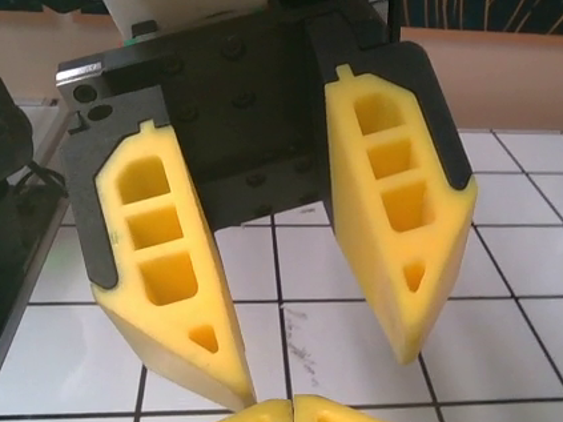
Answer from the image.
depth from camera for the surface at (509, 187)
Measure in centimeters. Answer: about 58.7 centimeters
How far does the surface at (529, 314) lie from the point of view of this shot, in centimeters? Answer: about 42.6 centimeters
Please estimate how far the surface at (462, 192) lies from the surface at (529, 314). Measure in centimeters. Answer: about 36.4 centimeters
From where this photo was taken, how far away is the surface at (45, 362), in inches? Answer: about 14.3 inches
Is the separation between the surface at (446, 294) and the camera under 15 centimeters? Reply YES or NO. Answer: YES
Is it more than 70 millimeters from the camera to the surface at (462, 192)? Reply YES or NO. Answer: YES
